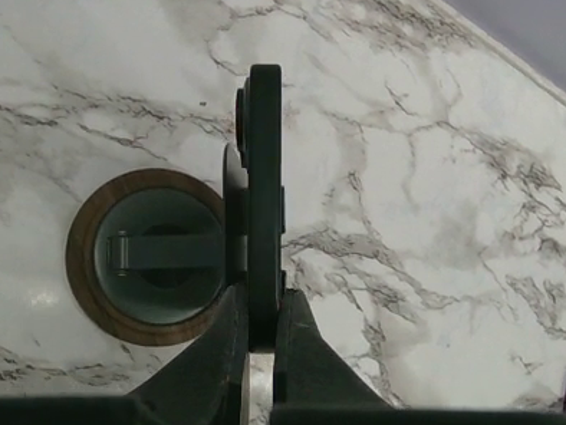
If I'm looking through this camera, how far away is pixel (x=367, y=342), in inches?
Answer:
13.9
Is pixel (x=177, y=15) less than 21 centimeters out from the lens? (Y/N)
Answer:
N.
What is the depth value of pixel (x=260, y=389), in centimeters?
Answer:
8.1
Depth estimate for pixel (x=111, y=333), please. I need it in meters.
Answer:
0.283
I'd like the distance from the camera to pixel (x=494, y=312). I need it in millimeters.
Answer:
405
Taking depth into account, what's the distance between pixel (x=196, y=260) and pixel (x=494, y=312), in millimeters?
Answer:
246
